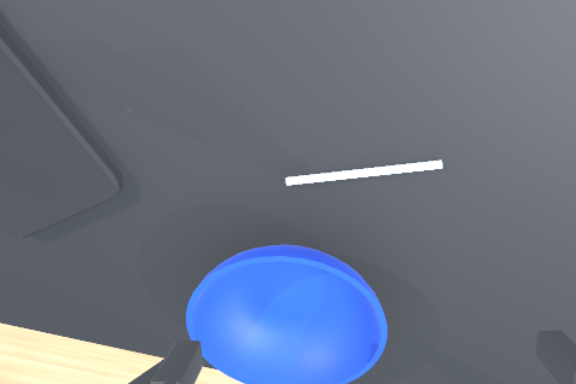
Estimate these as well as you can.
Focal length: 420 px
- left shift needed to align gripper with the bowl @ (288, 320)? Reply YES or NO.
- YES.
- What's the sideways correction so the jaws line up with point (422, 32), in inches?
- Right: 0.9 inches.
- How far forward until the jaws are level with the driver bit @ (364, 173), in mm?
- Roughly 65 millimeters.
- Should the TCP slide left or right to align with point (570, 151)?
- Right.
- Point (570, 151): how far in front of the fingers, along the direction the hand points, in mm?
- Roughly 62 millimeters.
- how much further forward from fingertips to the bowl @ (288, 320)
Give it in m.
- Roughly 0.098 meters.
